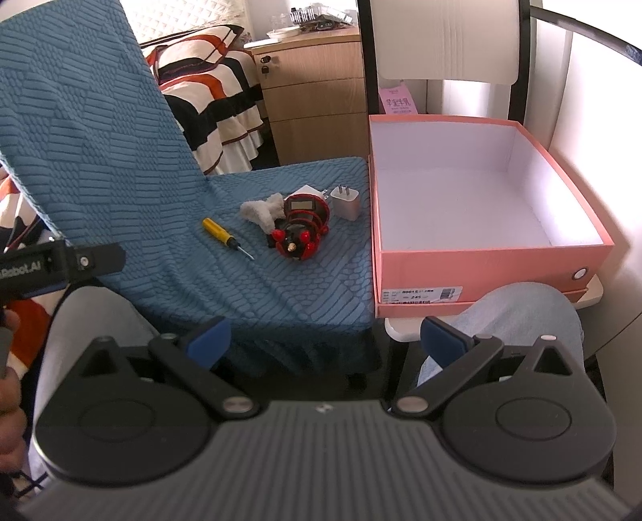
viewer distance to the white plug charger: 45 cm
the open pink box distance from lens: 26 cm
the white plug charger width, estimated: 5 cm
